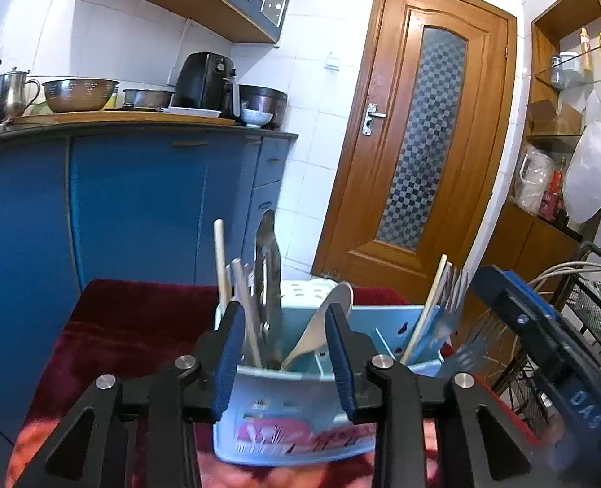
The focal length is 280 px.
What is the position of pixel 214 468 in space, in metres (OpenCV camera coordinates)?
(-0.069, 0.189, 0.165)

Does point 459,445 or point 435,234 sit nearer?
point 459,445

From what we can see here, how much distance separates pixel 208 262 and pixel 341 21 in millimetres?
1442

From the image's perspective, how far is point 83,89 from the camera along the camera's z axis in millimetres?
394

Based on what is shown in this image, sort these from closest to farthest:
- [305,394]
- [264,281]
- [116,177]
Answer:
[305,394]
[264,281]
[116,177]

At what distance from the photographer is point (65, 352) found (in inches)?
8.30

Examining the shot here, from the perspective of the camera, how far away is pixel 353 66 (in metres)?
1.24

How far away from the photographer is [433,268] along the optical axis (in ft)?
4.83

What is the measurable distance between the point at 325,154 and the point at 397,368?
147.8cm

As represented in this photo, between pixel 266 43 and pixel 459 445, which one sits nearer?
pixel 459 445

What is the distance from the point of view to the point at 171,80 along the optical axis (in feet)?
3.42

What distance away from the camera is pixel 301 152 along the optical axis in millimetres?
1482

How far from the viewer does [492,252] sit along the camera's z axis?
1.16 m

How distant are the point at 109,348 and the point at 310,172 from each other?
1393 mm

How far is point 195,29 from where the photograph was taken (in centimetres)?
100.7

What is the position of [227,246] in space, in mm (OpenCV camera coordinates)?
(-307, 13, 1134)

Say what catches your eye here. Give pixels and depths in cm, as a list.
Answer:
- red cloth (128, 327): 28.6 cm
- caddy (290, 408): 14.5 cm

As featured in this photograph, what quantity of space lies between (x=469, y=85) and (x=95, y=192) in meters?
1.65
